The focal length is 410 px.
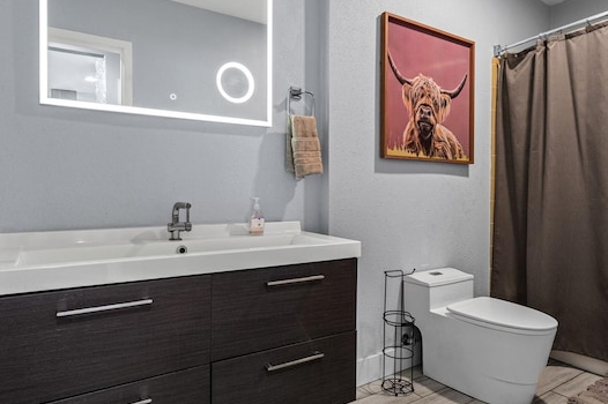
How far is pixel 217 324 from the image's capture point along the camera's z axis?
1373 millimetres

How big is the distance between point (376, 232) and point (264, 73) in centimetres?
103

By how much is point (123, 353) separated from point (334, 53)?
165 cm

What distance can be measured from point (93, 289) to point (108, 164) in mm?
645

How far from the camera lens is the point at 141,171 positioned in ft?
5.59

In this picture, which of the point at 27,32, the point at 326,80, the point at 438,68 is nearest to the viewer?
the point at 27,32

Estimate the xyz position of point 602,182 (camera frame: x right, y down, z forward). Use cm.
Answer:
(174, -11, 240)

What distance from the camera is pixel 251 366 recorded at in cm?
145

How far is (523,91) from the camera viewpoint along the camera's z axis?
2.75 metres

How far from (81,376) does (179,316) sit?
298 millimetres

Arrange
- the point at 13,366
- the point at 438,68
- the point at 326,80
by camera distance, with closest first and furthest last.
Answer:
the point at 13,366, the point at 326,80, the point at 438,68

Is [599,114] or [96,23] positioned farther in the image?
[599,114]

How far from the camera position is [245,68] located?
1.95m

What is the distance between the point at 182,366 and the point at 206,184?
81 centimetres

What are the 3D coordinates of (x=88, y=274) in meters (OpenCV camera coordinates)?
(-0.59, 0.20, 1.15)

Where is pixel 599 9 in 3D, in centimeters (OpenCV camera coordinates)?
(215, -140, 298)

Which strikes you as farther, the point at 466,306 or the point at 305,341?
the point at 466,306

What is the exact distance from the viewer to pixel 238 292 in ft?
4.62

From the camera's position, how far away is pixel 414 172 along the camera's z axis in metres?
2.46

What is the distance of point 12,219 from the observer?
4.82ft

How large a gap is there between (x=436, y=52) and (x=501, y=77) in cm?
67

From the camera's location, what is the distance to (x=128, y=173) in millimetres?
1678

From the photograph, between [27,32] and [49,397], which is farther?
[27,32]
